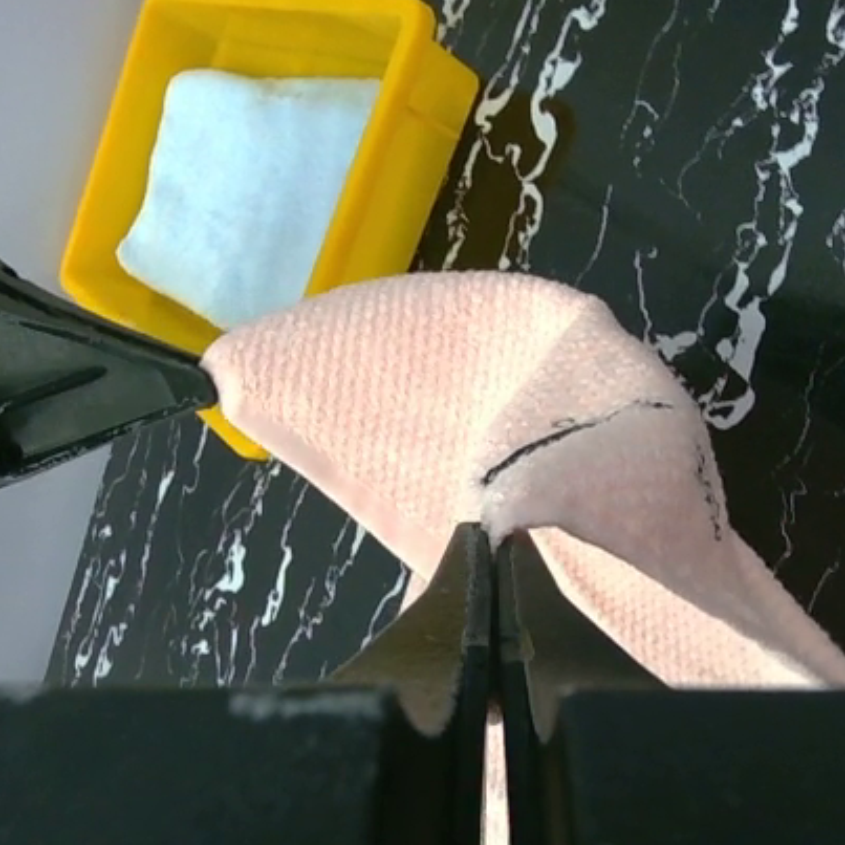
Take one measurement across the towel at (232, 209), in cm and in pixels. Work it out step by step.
Real size ≈ 16.7 cm
Opposite edges: (198, 313), (275, 81)
Size in pixels = √((275 − 198)² + (313 − 81)²) = 244 px
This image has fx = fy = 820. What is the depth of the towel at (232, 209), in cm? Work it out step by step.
Distance from the camera = focal length × real size / size in pixels = 820 × 16.7 / 244 = 56.1 cm
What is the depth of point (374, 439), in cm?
26.0
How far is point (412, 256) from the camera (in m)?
0.457
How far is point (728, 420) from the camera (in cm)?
31.7
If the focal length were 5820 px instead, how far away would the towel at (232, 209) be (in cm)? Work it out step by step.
Distance from the camera = focal length × real size / size in pixels = 5820 × 16.7 / 244 = 398.3 cm
